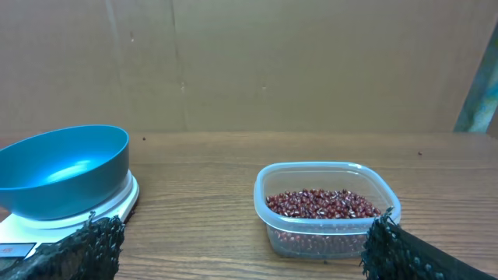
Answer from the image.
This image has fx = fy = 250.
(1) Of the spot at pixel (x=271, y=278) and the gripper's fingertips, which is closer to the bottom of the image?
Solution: the spot at pixel (x=271, y=278)
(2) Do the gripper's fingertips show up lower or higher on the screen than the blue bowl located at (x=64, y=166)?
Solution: lower
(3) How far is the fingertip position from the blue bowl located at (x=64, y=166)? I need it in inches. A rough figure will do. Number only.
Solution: 16
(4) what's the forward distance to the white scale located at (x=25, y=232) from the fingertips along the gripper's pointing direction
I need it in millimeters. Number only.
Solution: 159
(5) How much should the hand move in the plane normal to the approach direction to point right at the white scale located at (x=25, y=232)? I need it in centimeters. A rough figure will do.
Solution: 27 left, 16 down
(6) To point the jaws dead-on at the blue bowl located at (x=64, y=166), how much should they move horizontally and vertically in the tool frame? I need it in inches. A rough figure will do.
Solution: 11 left, 5 down
